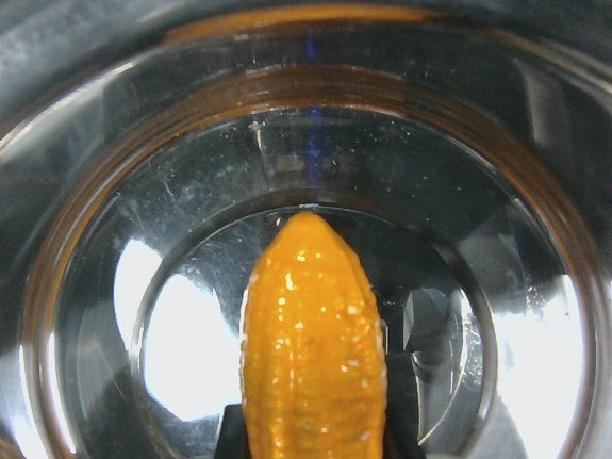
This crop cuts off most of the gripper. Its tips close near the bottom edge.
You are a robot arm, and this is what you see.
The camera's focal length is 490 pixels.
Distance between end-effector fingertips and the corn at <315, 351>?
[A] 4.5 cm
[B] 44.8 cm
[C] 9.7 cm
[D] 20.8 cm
A
